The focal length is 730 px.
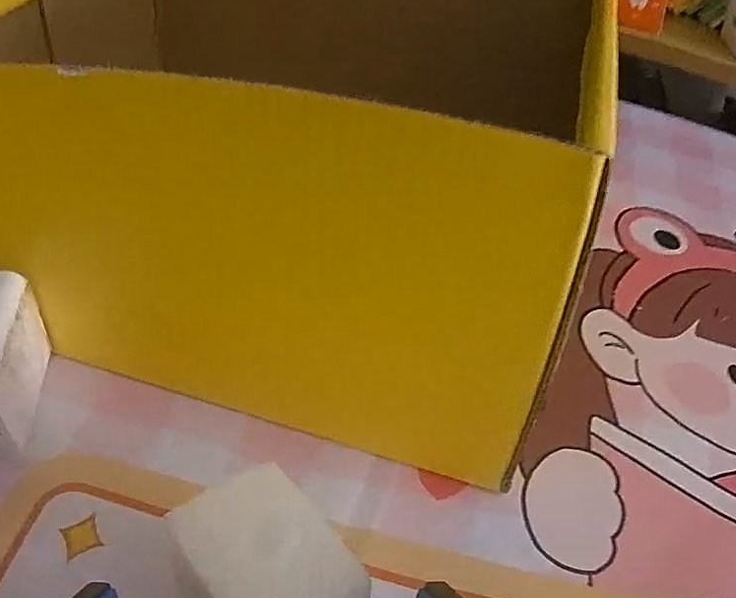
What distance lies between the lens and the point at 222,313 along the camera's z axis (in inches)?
8.16

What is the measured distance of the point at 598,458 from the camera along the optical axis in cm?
23.4

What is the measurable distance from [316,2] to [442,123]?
0.704 ft

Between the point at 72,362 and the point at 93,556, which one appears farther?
the point at 72,362

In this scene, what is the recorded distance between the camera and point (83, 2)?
30.0cm

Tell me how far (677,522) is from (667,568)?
0.018 metres

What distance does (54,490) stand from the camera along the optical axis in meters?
0.211

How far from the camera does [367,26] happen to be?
13.08 inches

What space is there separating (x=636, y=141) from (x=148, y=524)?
337 millimetres

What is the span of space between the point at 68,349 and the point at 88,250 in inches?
2.18

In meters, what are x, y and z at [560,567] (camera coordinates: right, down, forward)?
(0.059, 0.077, 0.203)

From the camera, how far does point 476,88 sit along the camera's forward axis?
0.336 meters

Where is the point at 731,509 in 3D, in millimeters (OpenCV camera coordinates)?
(126, 65, 221)

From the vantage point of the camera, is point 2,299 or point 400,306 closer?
point 400,306

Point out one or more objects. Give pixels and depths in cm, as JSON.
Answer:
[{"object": "white block", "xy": [277, 595], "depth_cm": 13.8}]

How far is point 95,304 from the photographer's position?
0.223 m

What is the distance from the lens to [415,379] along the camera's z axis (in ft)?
0.655

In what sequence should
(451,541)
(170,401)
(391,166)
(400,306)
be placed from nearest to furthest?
(391,166), (400,306), (451,541), (170,401)
